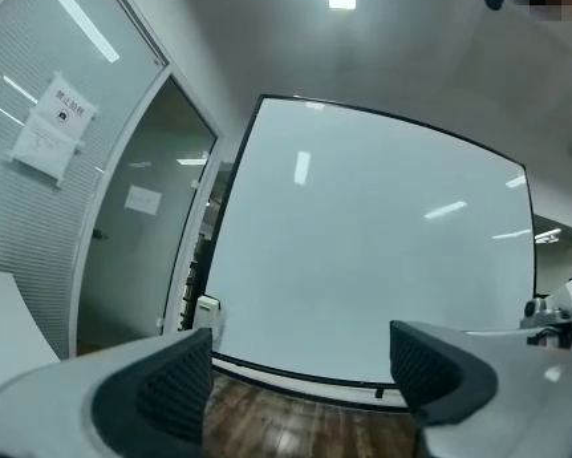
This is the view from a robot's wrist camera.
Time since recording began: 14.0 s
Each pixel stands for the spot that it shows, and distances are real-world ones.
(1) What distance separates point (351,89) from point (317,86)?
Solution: 373 mm.
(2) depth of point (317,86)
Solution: 1979 mm.
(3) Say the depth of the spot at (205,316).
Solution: 460 mm.
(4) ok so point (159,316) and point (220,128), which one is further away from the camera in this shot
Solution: Point (220,128).
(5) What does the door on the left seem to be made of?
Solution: The door seems to be made of glass set in a pale frame.
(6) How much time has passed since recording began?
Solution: 14.0 s have passed since recording began.
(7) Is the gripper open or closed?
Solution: The gripper is open, with a wide gap between its two fingers.
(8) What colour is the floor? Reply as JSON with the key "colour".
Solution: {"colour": "brown"}
